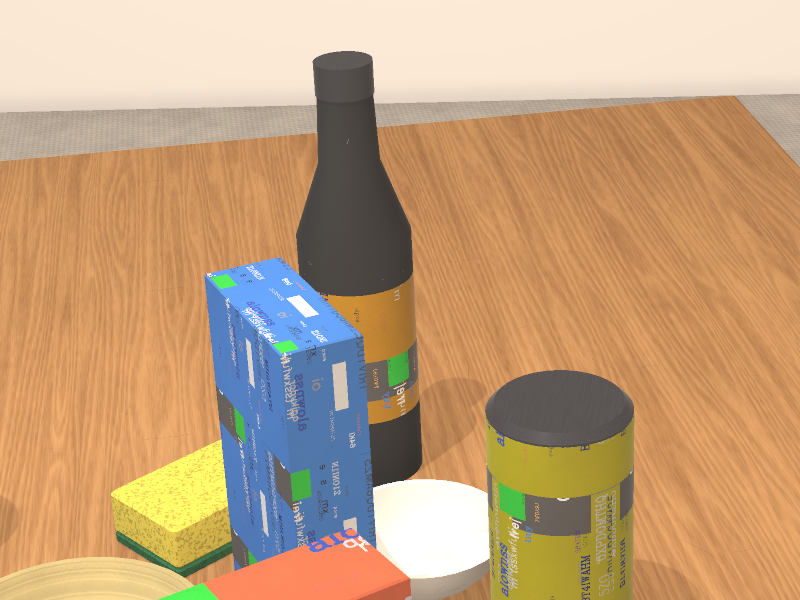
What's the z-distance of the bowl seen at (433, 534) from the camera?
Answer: 93 centimeters
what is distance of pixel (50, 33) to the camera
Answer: 340 centimeters
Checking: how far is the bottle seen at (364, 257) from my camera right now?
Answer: 93 centimeters
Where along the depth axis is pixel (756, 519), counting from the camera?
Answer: 95 centimeters
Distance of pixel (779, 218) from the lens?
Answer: 129 centimeters
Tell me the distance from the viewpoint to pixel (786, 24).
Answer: 330 centimeters
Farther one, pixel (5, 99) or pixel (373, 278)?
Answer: Pixel (5, 99)
